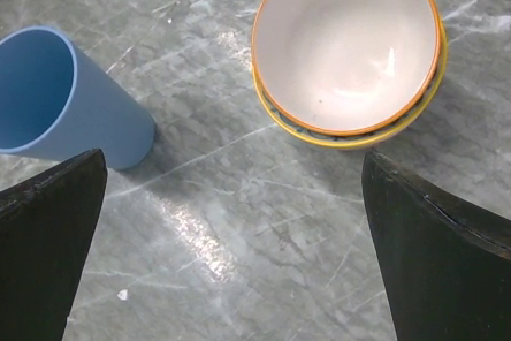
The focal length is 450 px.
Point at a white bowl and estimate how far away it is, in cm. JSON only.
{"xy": [346, 39], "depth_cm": 29.7}
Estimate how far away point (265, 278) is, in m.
0.333
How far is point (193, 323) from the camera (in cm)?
33.8
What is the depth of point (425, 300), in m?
0.097
